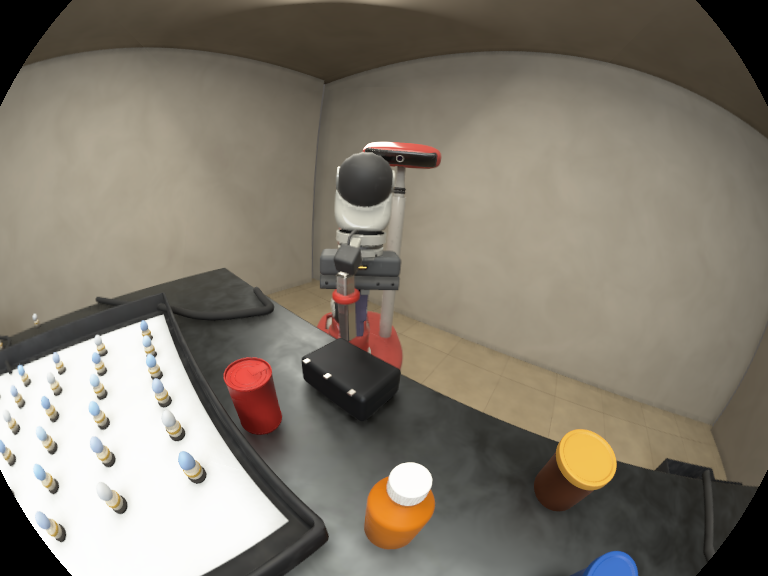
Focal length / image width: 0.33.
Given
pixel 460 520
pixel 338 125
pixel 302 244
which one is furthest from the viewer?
pixel 302 244

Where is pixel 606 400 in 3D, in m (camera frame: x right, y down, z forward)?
(1.529, 0.773, 1.163)

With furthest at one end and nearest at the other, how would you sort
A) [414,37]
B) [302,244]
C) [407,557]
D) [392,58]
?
[302,244]
[392,58]
[414,37]
[407,557]

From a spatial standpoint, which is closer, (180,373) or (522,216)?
(180,373)

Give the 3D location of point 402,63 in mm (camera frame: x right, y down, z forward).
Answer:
(155, -1880, 1558)

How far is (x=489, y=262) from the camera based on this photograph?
165.3 centimetres

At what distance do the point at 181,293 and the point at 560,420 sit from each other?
72.62 inches

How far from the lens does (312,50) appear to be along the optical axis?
1351mm

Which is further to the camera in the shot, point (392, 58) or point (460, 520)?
point (392, 58)

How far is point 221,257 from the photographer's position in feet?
6.037

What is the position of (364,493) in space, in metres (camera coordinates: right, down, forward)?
(-0.021, 0.223, 0.215)

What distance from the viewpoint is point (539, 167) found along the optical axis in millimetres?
1275

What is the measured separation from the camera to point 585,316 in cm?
130.5

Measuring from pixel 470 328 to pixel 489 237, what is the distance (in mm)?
699

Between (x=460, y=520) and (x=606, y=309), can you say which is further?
(x=606, y=309)

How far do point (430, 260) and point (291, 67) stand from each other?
7.179 feet

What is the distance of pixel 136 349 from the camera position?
33.0cm

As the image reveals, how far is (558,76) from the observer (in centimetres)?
96.4

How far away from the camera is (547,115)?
112.3 cm

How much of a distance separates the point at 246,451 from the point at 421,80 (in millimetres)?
2276

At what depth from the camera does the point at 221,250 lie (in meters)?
1.823

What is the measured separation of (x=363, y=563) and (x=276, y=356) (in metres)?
0.364

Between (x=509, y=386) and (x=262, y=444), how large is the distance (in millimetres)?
1531
